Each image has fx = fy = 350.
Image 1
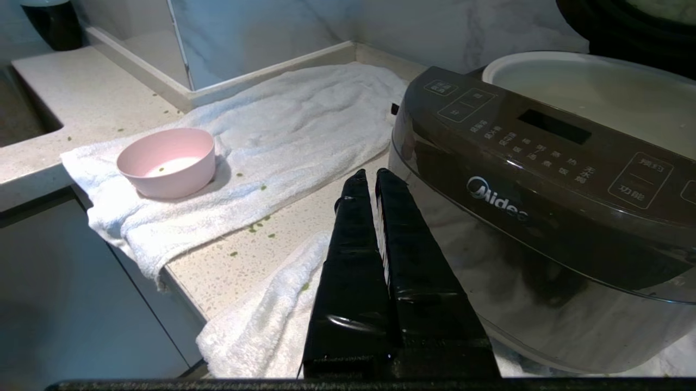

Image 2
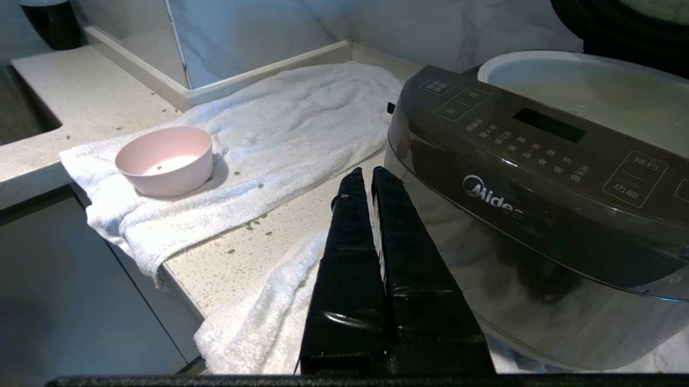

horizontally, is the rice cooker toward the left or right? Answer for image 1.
right
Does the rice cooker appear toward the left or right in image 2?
right
